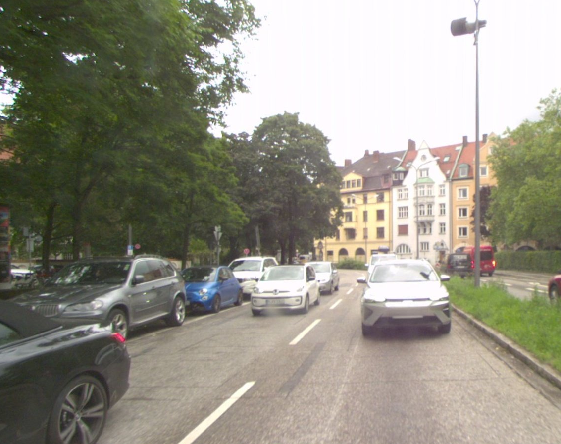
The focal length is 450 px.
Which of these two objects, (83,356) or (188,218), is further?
(188,218)

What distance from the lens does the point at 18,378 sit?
11.6 ft

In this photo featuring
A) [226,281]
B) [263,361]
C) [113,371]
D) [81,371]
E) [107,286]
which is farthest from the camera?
[226,281]

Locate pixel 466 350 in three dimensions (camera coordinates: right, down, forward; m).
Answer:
(3.33, 2.27, 7.37)

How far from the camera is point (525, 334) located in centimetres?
704

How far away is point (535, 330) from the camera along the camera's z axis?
709cm

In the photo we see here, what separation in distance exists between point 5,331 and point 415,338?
22.7ft

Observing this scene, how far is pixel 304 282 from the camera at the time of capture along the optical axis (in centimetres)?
1355

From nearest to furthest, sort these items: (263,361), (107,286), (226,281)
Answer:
(263,361) → (107,286) → (226,281)

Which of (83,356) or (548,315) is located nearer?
(83,356)

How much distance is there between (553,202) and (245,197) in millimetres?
28315

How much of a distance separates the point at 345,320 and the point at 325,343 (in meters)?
3.31

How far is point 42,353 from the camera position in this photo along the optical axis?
401cm

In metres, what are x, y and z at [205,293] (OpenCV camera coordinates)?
(-2.06, 2.14, 14.16)

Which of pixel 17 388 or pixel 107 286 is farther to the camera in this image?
pixel 107 286

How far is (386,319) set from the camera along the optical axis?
7816 millimetres

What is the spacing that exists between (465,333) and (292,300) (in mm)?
5195

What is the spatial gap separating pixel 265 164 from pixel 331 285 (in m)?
24.5

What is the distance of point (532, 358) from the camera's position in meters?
5.72

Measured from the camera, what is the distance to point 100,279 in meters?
11.2

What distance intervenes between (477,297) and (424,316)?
17.0ft

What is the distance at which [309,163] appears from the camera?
4614cm

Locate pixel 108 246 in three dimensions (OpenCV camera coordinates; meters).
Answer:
(-16.98, 2.78, 52.34)
